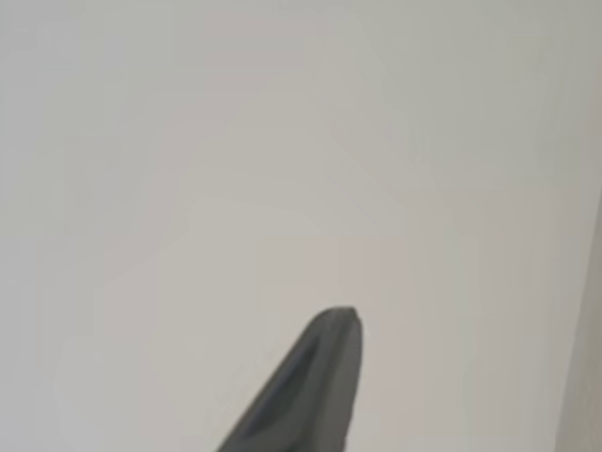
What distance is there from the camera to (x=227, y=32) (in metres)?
0.631

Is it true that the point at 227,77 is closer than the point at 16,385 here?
Yes

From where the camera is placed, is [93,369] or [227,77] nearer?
[227,77]

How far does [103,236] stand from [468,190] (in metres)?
0.318

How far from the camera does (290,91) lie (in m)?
0.649

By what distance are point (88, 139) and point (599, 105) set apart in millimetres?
420

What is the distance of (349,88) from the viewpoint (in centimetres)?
63.8

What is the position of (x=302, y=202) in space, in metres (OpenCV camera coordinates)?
(0.003, -0.019, 0.696)

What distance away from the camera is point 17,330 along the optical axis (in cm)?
79.0

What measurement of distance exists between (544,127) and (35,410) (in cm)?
56.1

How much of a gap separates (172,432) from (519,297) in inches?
14.50

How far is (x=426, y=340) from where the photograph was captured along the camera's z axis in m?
0.753

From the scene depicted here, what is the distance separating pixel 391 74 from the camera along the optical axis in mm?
625

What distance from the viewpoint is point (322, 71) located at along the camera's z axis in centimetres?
63.4

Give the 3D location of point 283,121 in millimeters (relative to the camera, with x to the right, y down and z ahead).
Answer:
(-13, -86, 662)

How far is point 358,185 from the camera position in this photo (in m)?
0.680

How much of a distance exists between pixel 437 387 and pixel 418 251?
0.532ft

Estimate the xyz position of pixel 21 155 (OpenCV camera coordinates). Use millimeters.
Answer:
(-221, -57, 703)

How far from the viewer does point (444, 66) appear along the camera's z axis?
2.017ft

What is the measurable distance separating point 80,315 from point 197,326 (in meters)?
0.103
